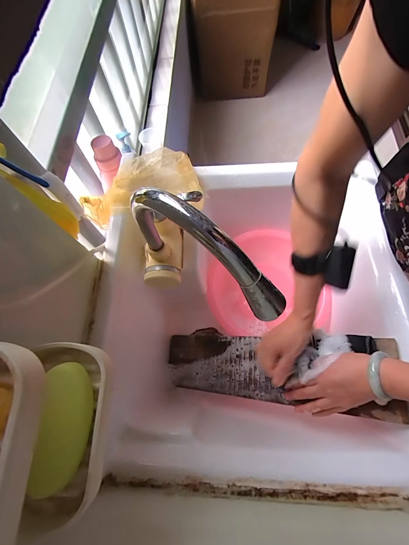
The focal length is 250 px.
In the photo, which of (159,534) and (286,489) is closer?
(159,534)

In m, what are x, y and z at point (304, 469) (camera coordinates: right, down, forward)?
(0.148, 0.292, 0.369)

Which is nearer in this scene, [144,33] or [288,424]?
[288,424]

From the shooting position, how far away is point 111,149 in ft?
1.743

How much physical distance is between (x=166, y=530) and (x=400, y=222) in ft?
1.770

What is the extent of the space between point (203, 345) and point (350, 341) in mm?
321

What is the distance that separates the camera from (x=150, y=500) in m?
0.337

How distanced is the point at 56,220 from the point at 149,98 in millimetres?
893

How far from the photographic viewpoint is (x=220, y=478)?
0.363m

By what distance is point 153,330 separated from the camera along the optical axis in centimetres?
63.4

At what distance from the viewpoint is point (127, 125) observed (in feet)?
2.890

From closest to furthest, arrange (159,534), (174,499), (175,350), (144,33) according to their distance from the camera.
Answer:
(159,534)
(174,499)
(175,350)
(144,33)

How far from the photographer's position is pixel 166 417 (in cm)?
48.4

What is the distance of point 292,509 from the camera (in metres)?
0.332

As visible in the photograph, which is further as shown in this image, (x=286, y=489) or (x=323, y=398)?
(x=323, y=398)

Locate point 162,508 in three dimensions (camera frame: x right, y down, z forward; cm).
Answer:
(-5.4, 30.8, 32.4)

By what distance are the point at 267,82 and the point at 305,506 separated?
2.126 m

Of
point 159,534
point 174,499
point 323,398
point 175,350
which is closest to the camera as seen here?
point 159,534

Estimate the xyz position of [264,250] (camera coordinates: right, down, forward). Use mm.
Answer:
(170, -62, 702)

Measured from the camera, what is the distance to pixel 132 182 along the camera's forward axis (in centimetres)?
49.5

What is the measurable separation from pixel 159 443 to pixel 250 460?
14.4 cm

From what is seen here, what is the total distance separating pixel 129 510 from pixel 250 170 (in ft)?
2.023

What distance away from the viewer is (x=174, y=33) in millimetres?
1117
